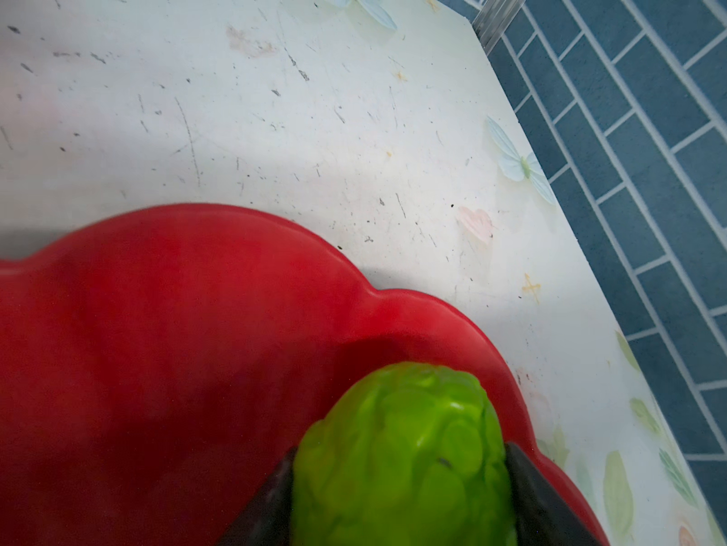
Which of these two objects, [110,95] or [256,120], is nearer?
[110,95]

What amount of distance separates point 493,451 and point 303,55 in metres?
0.260

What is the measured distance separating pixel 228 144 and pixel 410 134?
0.144 m

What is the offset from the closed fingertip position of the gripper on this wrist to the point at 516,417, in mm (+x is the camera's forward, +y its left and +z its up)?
(23, -52, -1)

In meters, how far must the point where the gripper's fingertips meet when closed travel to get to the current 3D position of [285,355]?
0.053

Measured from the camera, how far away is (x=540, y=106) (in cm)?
42.3

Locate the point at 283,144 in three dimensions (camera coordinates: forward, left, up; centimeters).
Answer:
(18.9, 4.6, 7.1)

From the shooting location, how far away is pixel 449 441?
0.067 metres

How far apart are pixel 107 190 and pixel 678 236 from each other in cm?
46.1

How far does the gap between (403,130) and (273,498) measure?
9.62 inches

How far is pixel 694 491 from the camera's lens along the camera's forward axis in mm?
222

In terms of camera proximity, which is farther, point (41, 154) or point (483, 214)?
point (483, 214)

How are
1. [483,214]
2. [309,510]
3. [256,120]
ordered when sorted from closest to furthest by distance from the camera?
1. [309,510]
2. [256,120]
3. [483,214]

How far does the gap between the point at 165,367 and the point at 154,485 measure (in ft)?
0.113

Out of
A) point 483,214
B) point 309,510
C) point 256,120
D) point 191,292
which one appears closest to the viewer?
point 309,510

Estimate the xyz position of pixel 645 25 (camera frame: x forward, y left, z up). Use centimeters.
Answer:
(31.3, -31.2, 25.5)

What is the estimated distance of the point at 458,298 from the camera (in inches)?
7.80

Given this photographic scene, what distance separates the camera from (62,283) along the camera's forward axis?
0.264ft

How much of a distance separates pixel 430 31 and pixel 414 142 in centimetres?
20.1

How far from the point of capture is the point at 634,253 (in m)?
0.324

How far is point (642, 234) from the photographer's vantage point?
1.041 ft

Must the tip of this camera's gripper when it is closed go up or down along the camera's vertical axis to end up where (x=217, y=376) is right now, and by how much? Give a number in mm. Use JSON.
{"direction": "up", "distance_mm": 20}

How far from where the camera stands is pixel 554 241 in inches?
11.33

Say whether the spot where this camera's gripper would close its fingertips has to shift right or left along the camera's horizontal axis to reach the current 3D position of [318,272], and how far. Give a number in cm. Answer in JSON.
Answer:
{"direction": "left", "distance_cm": 2.6}

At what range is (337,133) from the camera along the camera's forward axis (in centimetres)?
21.5

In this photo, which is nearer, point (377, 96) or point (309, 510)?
point (309, 510)

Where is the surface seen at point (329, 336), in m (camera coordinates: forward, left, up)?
(0.120, 0.013, -0.023)
